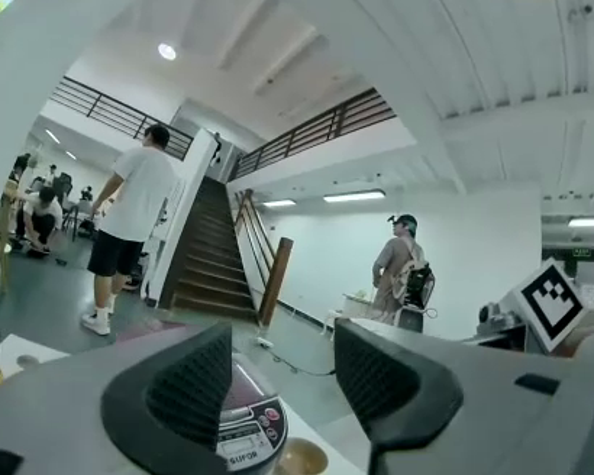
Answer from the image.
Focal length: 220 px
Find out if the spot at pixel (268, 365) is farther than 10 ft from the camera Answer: No
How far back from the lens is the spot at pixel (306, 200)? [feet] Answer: Approx. 16.9 ft
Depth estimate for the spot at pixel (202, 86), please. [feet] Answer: Approx. 18.6 ft
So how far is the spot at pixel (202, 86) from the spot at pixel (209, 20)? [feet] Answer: Approx. 6.9 ft
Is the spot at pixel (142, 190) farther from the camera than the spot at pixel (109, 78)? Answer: No
